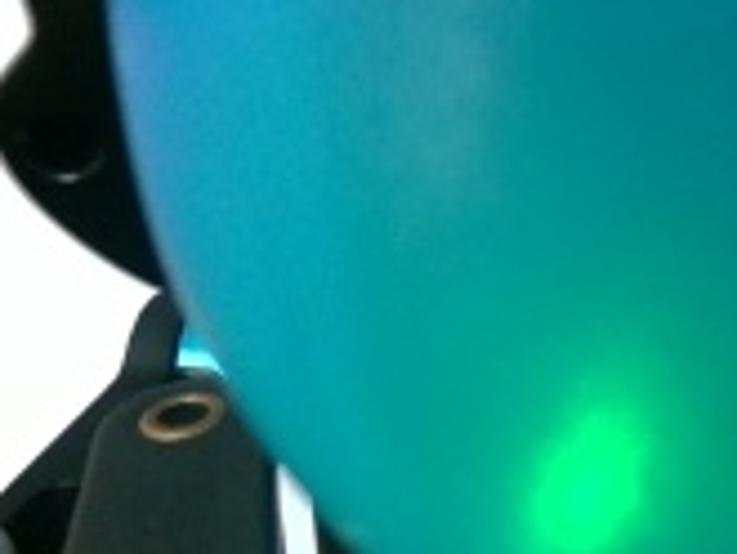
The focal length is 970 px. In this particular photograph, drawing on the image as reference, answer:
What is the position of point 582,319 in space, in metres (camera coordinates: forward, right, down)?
(0.051, 0.011, 0.002)

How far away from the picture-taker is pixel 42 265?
0.289 meters

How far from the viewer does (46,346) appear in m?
0.278

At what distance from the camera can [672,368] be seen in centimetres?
5.0

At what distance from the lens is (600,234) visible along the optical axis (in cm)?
4.8

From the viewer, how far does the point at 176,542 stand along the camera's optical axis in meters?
0.078

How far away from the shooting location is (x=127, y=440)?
0.296 ft

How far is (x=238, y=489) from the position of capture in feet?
0.270

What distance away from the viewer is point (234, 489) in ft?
0.270

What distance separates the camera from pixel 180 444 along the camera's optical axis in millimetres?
89
